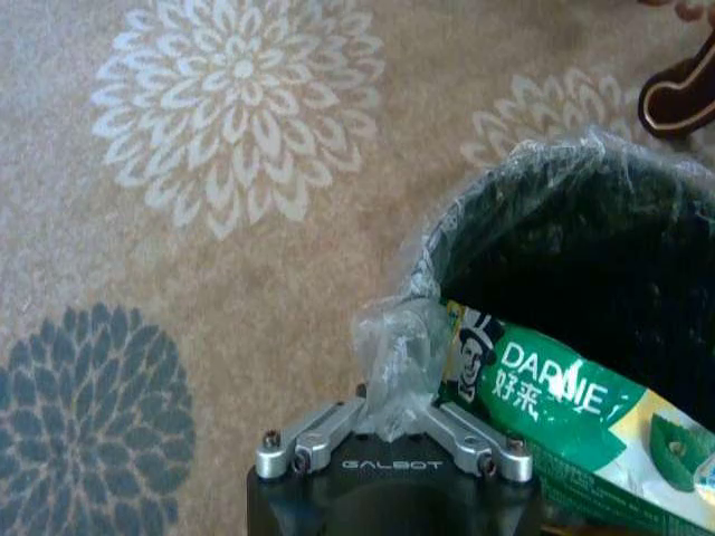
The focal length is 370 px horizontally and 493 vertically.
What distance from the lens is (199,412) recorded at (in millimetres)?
408

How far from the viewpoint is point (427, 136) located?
55.7 centimetres

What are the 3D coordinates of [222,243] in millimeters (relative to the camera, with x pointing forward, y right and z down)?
(480, -184, -26)

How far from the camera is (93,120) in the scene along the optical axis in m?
0.54

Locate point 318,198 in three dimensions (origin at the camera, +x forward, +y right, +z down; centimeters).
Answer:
(51.1, -6.0, -7.6)

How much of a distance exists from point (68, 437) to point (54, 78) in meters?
0.43

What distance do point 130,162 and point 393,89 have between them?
40.4cm

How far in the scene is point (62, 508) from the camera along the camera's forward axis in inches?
14.66

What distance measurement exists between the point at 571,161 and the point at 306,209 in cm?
35.6

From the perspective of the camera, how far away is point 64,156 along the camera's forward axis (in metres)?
0.52

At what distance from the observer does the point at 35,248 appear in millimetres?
468

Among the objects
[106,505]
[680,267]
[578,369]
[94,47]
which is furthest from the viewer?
[94,47]

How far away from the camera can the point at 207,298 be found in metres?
0.45

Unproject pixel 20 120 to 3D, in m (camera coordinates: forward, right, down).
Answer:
(0.537, -0.506, -0.167)

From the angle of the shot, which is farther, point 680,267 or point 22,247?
point 22,247

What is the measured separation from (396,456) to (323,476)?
1.10 inches

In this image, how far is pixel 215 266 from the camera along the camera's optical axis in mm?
468

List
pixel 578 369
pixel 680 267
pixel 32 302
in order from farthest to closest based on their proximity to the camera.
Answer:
pixel 32 302
pixel 680 267
pixel 578 369

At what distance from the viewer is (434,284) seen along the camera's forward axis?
0.18 m

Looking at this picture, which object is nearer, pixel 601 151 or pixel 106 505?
pixel 601 151

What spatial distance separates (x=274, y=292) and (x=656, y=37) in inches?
29.73

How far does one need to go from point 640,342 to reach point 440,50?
50.3 cm

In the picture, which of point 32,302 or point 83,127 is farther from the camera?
point 83,127
